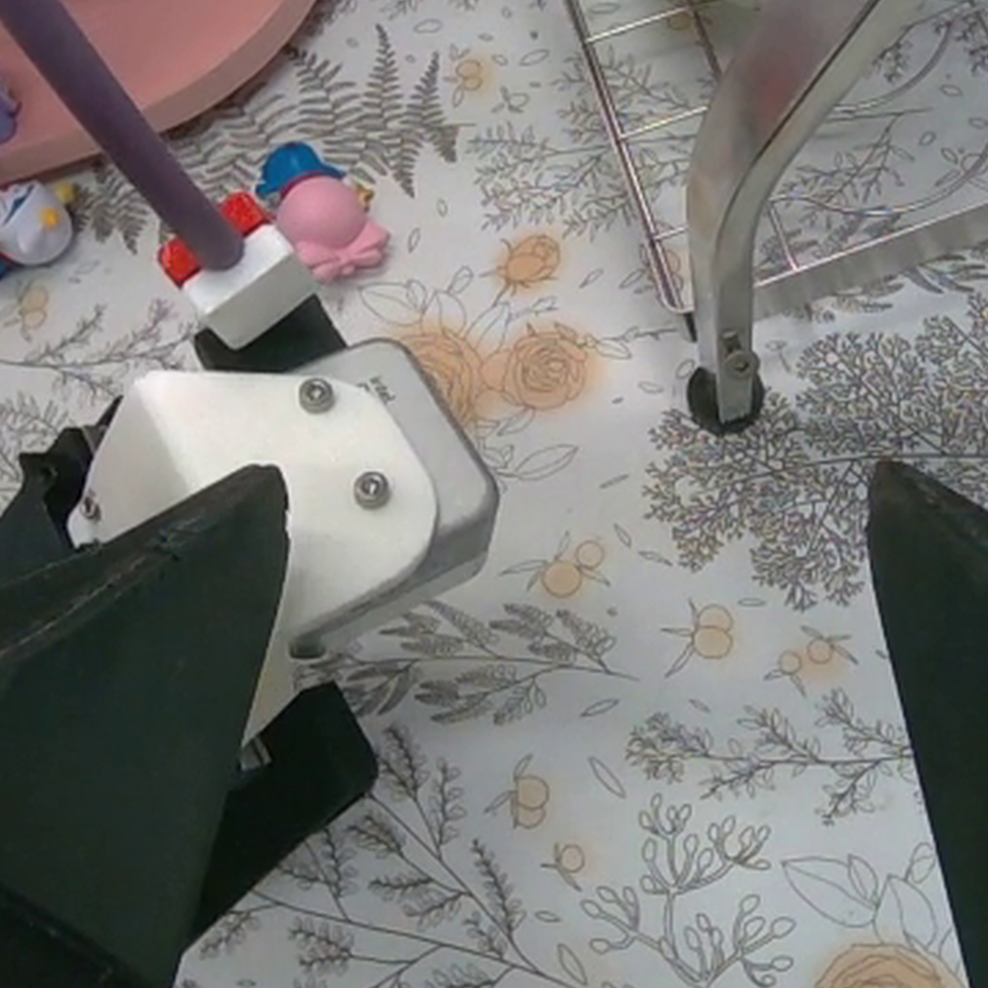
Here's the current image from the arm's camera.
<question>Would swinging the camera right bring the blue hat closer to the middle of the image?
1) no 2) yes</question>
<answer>1</answer>
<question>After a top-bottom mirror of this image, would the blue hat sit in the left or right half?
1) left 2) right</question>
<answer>1</answer>
